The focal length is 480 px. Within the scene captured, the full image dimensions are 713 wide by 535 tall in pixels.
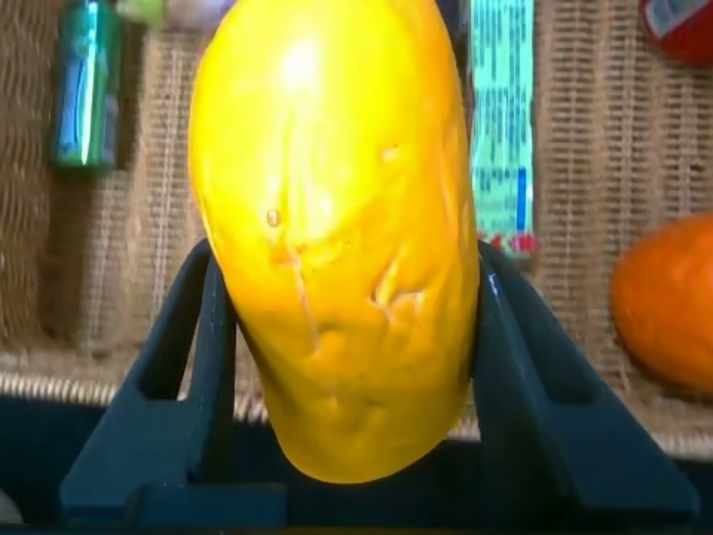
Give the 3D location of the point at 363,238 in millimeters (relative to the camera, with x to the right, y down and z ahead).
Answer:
(1, -6, 96)

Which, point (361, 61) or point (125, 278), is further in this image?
point (125, 278)

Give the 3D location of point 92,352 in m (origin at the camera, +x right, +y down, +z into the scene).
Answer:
(-0.132, 0.043, 0.229)

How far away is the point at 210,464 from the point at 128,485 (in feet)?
0.048

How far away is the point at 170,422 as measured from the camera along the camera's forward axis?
8.3cm

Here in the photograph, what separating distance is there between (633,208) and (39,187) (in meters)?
0.292

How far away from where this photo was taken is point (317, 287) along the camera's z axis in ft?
0.327

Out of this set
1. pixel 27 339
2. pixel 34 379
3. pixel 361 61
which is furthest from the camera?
pixel 27 339

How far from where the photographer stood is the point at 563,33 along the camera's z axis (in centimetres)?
25.4

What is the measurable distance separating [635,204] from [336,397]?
0.202m

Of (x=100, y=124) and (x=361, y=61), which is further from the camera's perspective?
(x=100, y=124)

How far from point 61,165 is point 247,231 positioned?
0.178m

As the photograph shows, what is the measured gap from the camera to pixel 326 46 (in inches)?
3.64

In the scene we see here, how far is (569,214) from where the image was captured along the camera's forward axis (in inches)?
9.71

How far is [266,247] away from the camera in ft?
0.324

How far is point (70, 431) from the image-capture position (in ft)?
0.755

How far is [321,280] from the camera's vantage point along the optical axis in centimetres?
9.9

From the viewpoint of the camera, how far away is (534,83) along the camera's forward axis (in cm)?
25.2

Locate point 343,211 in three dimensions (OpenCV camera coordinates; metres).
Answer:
(-0.003, -0.011, 0.094)

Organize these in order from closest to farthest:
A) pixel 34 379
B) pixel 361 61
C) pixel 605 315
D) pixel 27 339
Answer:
1. pixel 361 61
2. pixel 34 379
3. pixel 27 339
4. pixel 605 315

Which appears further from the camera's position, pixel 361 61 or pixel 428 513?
pixel 428 513

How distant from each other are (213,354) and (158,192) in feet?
0.554
